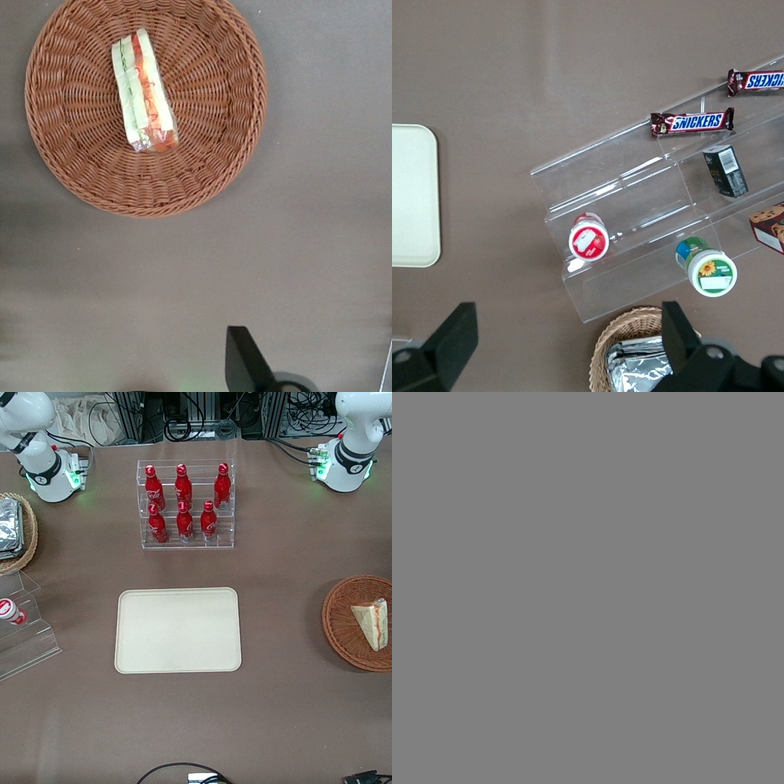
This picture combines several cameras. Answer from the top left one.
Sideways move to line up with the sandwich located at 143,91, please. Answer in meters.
right 0.016m

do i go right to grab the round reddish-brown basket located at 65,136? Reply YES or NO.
NO

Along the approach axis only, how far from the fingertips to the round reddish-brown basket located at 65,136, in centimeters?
39.6cm

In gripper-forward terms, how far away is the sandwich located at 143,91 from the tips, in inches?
11.8in

